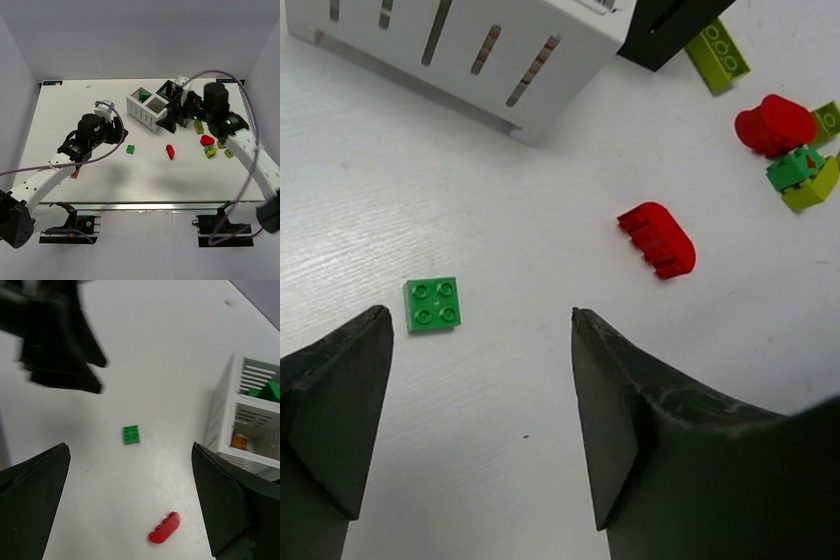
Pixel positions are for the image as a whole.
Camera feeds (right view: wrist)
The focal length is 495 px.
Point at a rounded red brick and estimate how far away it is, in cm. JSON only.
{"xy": [658, 240], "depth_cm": 36.9}
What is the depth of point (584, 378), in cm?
12.1
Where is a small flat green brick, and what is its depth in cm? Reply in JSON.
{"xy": [433, 305], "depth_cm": 31.3}
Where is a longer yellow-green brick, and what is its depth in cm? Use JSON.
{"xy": [717, 55], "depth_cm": 44.2}
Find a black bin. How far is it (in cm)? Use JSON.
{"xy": [695, 2], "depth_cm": 35.7}
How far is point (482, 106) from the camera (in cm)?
34.8
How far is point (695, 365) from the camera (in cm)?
38.9
